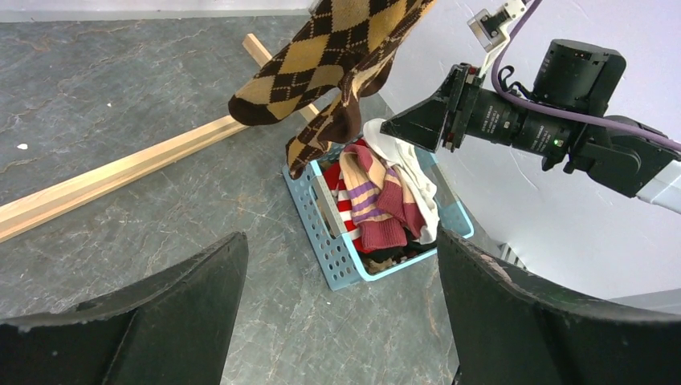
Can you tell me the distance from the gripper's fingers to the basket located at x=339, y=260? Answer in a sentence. From the end effector fingertips to the basket it is 29.8 cm.
